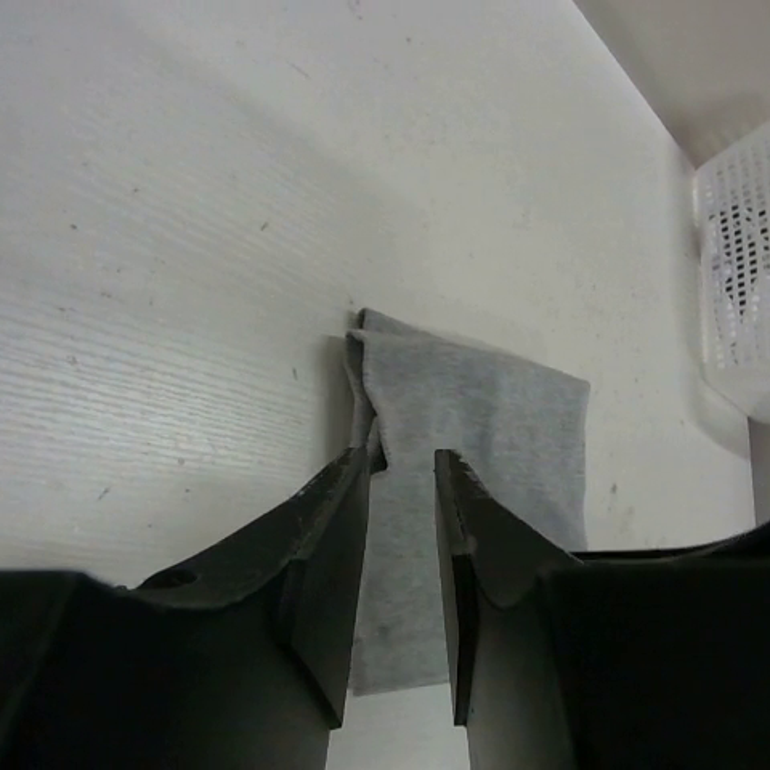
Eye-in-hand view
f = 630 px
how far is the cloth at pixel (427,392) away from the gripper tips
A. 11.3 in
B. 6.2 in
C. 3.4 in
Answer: B
